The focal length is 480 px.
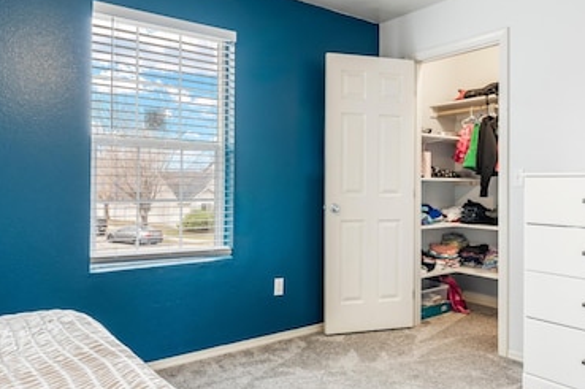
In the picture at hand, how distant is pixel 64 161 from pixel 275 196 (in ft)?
4.46

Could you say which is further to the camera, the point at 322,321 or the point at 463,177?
the point at 463,177

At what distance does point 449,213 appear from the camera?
14.1ft

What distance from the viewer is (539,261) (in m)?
2.48

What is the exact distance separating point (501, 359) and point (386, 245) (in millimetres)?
1054

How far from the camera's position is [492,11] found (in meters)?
3.16

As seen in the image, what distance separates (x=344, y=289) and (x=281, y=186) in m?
0.88

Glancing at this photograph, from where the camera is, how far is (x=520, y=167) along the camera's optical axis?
3.02m

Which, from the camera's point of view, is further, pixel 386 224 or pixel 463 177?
pixel 463 177

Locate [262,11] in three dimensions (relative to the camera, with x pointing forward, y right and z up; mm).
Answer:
(3234, -204, 1241)

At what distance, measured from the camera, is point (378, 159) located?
3.55m

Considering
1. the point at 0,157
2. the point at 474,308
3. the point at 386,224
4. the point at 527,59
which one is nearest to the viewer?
the point at 0,157

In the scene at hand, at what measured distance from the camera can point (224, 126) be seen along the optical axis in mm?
3132

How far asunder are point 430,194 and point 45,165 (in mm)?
3230

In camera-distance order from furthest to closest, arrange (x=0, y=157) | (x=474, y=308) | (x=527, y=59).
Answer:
(x=474, y=308) → (x=527, y=59) → (x=0, y=157)

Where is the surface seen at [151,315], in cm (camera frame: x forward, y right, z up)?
(279, -82, -70)

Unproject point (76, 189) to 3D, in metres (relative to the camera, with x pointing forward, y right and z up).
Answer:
(2.55, -1.15, 0.03)

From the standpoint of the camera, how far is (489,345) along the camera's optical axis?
10.8 feet

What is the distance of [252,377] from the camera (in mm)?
2689

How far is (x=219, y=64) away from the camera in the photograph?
10.2 ft

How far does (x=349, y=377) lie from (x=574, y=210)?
1.46 m

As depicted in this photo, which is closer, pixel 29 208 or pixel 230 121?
pixel 29 208

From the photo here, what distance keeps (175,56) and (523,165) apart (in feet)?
7.44
